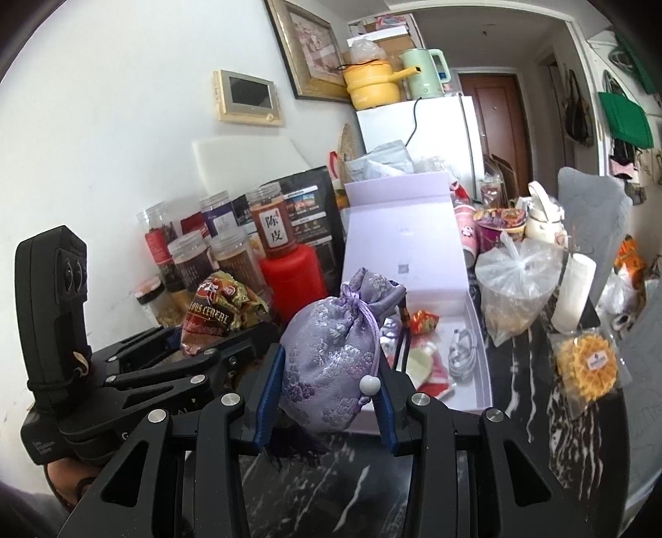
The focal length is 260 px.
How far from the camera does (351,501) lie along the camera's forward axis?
197mm

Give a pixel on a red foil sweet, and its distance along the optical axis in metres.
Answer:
(422, 321), 0.366 metres

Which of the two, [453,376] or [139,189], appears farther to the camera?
[139,189]

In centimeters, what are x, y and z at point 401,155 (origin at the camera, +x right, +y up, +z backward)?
(20.0, 33.4, -59.1)

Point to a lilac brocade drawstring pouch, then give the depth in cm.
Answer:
[331,352], 9.5 cm

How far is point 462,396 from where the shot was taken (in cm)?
27.0

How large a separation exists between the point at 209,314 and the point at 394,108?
107.5 cm

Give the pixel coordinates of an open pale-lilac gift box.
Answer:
(476, 373)

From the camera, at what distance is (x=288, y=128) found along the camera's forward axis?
69.3 centimetres

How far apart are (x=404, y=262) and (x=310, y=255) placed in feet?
0.54

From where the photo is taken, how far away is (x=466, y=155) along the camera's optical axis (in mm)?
827

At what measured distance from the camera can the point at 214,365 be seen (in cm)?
11.1

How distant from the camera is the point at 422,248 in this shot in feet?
1.42

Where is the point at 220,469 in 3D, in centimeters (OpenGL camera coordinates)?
(-2.6, -4.5, -4.6)

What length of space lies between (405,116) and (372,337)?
1.07m

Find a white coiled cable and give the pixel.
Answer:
(461, 352)

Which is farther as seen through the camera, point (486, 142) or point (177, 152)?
point (486, 142)

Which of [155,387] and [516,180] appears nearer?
[155,387]

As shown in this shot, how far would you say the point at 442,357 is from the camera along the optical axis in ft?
1.11

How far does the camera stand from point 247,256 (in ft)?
1.17

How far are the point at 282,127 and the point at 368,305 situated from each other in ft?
2.50
